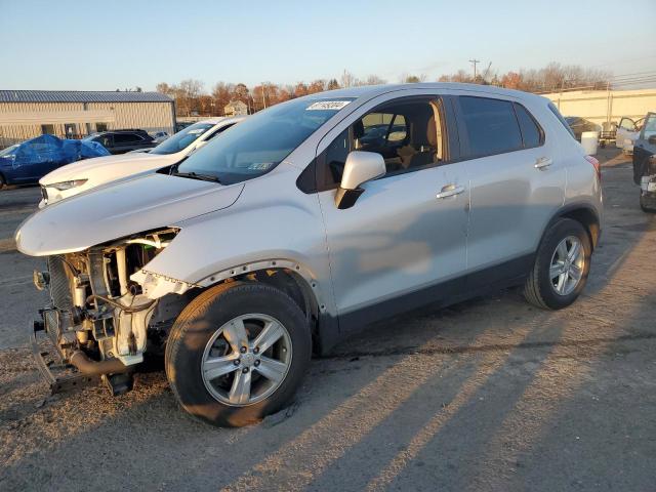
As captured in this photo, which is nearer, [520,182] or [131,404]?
[131,404]

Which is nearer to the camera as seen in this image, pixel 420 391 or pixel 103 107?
pixel 420 391

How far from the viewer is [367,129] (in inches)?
151

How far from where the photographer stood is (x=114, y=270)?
10.3 ft

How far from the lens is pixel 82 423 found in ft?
10.7

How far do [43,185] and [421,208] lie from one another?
648cm

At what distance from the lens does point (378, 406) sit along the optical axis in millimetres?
3340

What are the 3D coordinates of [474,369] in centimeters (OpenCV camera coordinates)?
(103, 87, 378)

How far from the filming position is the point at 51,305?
3.67 meters

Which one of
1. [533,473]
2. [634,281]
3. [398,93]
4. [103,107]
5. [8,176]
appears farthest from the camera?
[103,107]

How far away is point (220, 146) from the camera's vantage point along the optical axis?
4.18 meters

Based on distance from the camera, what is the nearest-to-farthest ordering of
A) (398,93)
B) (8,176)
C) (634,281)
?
(398,93) → (634,281) → (8,176)

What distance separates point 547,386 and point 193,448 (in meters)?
2.25

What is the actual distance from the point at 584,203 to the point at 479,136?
4.51 ft

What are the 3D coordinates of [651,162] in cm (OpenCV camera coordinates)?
(532, -137, 885)

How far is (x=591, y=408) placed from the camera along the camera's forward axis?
3234 millimetres

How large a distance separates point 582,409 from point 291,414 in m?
1.75

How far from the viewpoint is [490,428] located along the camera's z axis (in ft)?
10.0

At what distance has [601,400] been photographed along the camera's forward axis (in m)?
3.32

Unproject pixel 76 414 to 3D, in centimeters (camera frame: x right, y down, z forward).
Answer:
(-158, 106, 337)

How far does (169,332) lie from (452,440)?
169 cm

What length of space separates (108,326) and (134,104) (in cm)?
5603

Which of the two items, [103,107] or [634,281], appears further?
[103,107]
